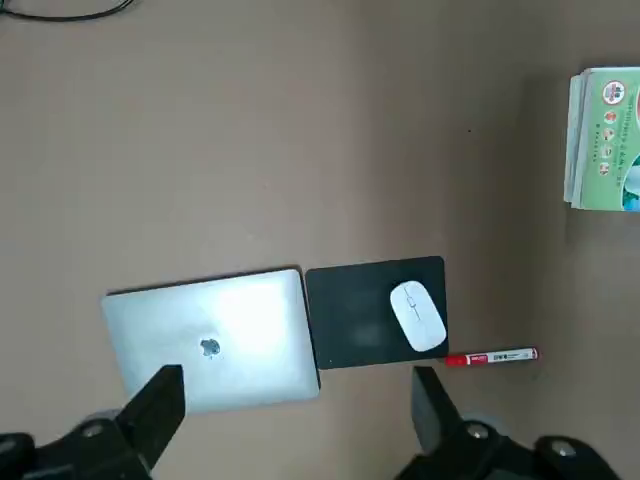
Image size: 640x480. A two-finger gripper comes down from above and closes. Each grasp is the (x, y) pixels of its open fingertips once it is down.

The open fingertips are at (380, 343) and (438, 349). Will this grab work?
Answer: No

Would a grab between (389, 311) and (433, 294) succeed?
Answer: Yes

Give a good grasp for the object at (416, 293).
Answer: [[393, 324], [439, 302]]

